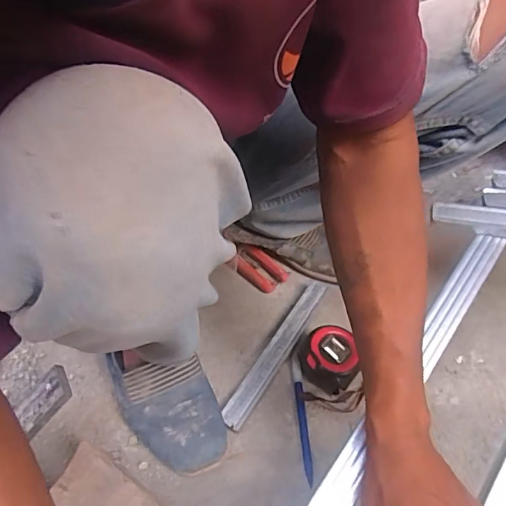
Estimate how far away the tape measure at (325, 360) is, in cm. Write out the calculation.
Edge pixels: (328, 324), (328, 395)
Real size ≈ 8.5 cm
Apparent size = 395 - 324 = 71 px
Focal length ≈ 470 px
Distance = focal length × real size / apparent size = 470 × 8.5 / 71 = 56.3 cm
